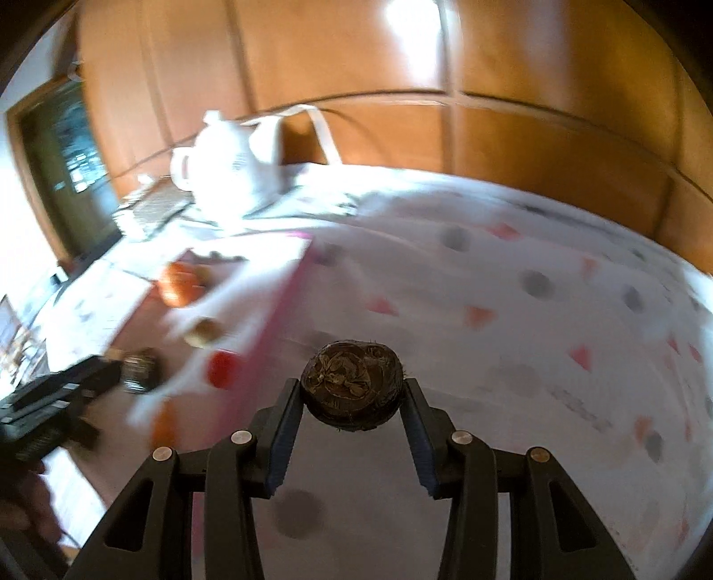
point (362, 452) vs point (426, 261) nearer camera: Point (362, 452)
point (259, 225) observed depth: 0.356 m
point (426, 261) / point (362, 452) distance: 0.185 m
